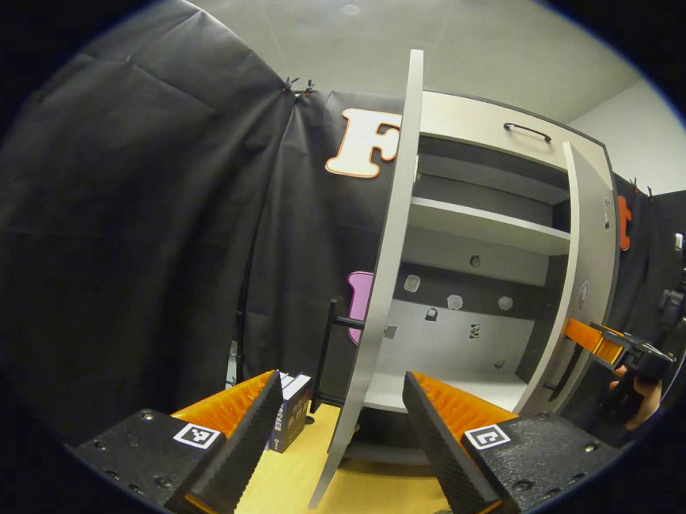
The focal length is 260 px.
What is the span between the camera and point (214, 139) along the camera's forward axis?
45.8 centimetres

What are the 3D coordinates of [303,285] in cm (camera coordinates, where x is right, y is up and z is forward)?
(-11.7, -9.4, 73.4)

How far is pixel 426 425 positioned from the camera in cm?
8.4

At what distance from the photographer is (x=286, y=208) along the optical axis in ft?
2.342

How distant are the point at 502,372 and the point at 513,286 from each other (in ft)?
0.965

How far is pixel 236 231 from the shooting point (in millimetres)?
597

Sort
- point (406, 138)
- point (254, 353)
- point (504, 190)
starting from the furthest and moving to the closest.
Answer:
point (254, 353), point (504, 190), point (406, 138)

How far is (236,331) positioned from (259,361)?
0.131 meters

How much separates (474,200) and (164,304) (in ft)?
2.683

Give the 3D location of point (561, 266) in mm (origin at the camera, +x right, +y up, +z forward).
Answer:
(585, -25, 491)

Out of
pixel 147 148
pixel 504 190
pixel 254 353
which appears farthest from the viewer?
pixel 254 353

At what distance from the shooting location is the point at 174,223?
0.413 meters

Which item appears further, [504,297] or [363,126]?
[363,126]

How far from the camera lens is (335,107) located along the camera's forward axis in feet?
2.472

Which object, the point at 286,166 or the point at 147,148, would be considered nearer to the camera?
the point at 147,148

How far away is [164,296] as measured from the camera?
1.369ft

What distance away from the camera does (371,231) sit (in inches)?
27.98

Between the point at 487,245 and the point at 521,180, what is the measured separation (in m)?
0.224

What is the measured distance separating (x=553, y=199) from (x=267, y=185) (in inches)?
32.63

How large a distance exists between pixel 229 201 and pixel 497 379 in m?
0.881

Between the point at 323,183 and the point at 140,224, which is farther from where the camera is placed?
the point at 323,183

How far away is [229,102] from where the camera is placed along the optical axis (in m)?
0.464

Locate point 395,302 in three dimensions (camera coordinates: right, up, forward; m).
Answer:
(0.143, -0.141, 0.669)
